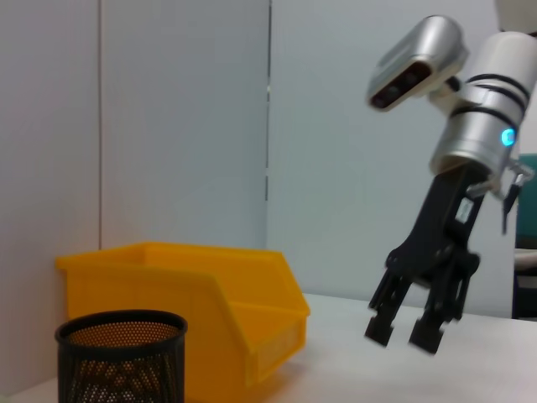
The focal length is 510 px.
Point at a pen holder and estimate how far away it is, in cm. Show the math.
Position in the image: (122, 357)
Endpoints: (58, 356), (184, 356)
Size in pixels = 184 - 58 = 126 px
Actual size ≈ 7.4 cm
Distance from the camera = focal length · actual size / size in pixels = 510 · 7.4 / 126 = 30.0 cm
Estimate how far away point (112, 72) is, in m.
0.563
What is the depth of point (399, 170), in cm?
80.9
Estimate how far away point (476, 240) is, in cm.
77.0
